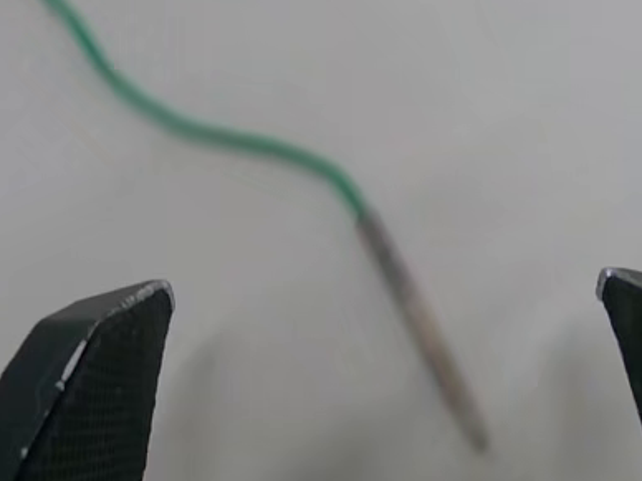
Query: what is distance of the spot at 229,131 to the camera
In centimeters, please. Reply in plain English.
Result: The camera sees the spot at 229,131 at a depth of 14.8 cm.
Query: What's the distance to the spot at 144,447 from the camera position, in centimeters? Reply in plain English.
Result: The z-distance from the camera to the spot at 144,447 is 9.0 cm.
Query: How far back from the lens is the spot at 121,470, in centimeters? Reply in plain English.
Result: The spot at 121,470 sits 7.9 cm from the camera.
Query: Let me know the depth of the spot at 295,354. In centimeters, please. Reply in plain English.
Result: The camera is separated from the spot at 295,354 by 12.4 cm.
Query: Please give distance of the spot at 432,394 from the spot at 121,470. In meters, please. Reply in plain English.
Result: A string stretched from the spot at 432,394 to the spot at 121,470 would measure 0.062 m.
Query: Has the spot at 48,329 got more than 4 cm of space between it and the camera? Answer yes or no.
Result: yes
